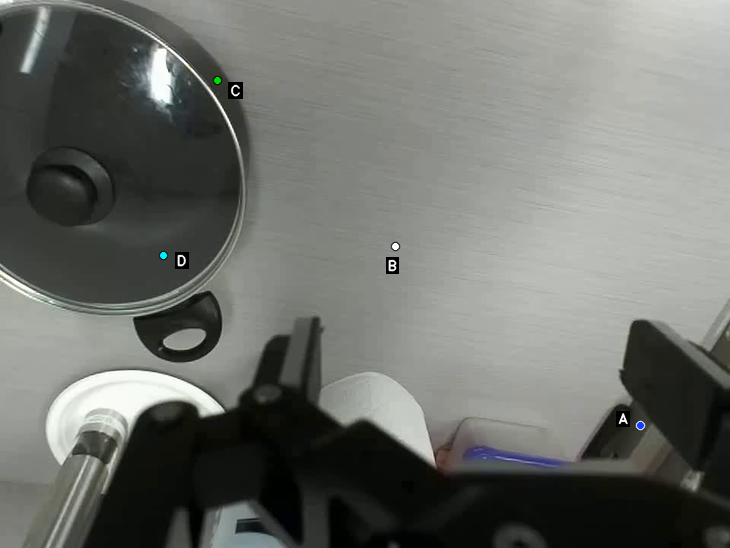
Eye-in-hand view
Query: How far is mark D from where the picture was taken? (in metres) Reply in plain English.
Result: The image puts mark D at a depth of 0.472 metres.
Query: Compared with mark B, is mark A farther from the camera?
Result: yep
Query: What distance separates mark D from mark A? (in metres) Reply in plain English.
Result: The straight-line distance between mark D and mark A is 0.600 metres.
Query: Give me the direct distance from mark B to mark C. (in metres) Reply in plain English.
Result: distance from mark B to mark C is roughly 0.244 metres
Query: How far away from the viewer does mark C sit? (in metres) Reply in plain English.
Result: Looking through the camera, mark C is about 0.452 metres away.
